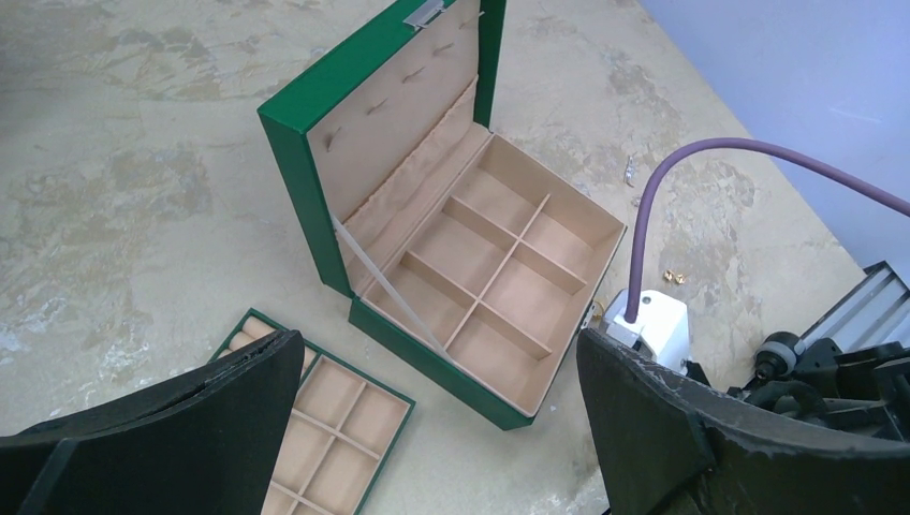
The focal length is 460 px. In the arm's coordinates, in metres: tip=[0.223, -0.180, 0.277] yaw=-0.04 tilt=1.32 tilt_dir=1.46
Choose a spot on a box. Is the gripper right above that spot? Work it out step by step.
Box: pixel (429, 364)
Going straight down, the gripper lands at: (365, 436)
Gap right in the picture ~ 0.044 m
Gap up in the picture ~ 0.055 m
Picture right, in the arm's axes = (cos(yaw), sin(yaw)) = (cos(-0.04), sin(-0.04)) = (0.999, -0.040)
Picture up, in the arm's axes = (-sin(yaw), cos(yaw)) = (0.040, 0.999)
Move = gap right * picture right + gap up * picture up = 0.044 * (0.999, -0.040) + 0.055 * (0.040, 0.999) = (0.046, 0.053) m
New position = tip + move = (0.223, -0.180) + (0.046, 0.053) = (0.269, -0.127) m
Length of the move = sqrt(0.046**2 + 0.053**2) = 0.070 m
Lined up (within 0.02 m)? 0.070 >= 0.02, so no
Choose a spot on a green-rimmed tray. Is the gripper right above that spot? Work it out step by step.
Green-rimmed tray: pixel (345, 408)
Going straight down, the gripper lands at: (365, 436)
Gap right in the picture ~ -0.020 m
Gap up in the picture ~ 0.021 m
Picture right, in the arm's axes = (cos(yaw), sin(yaw)) = (cos(-0.04), sin(-0.04)) = (0.999, -0.040)
Picture up, in the arm's axes = (-sin(yaw), cos(yaw)) = (0.040, 0.999)
Move = gap right * picture right + gap up * picture up = -0.020 * (0.999, -0.040) + 0.021 * (0.040, 0.999) = (-0.019, 0.022) m
New position = tip + move = (0.223, -0.180) + (-0.019, 0.022) = (0.204, -0.158) m
Length of the move = sqrt((-0.019)**2 + 0.022**2) = 0.029 m
Lined up (within 0.02 m)? 0.029 >= 0.02, so no
